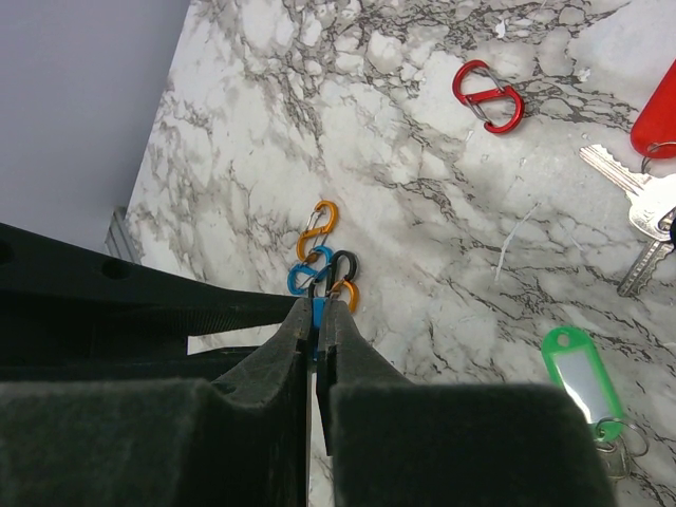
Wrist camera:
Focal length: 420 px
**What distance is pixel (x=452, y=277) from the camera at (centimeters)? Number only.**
23.0

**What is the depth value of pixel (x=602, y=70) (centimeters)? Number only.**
18.4

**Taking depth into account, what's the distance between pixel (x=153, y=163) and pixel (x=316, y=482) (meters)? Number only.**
0.470

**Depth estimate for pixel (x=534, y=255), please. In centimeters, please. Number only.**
19.9

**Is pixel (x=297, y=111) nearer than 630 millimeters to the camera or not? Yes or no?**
Yes.

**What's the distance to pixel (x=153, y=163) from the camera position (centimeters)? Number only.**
57.4

